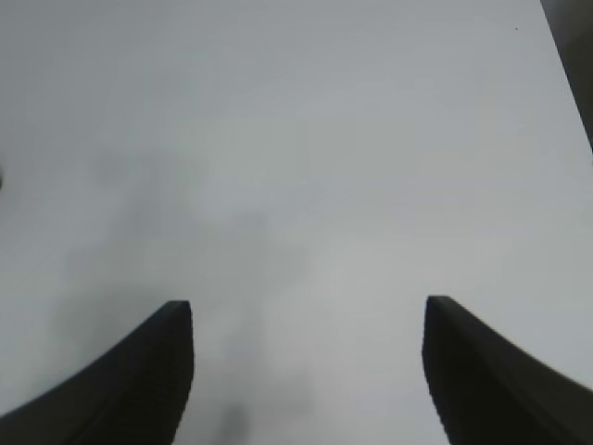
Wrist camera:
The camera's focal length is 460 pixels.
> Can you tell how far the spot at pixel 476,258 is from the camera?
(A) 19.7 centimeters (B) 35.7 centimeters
B
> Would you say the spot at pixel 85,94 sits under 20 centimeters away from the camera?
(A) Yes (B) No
B
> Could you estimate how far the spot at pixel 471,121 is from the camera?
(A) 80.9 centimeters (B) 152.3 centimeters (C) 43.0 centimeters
C
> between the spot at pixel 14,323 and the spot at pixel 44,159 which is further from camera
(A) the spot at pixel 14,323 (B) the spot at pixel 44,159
B
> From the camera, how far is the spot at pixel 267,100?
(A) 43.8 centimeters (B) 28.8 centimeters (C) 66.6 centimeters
A
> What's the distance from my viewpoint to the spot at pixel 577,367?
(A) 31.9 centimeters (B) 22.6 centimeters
A
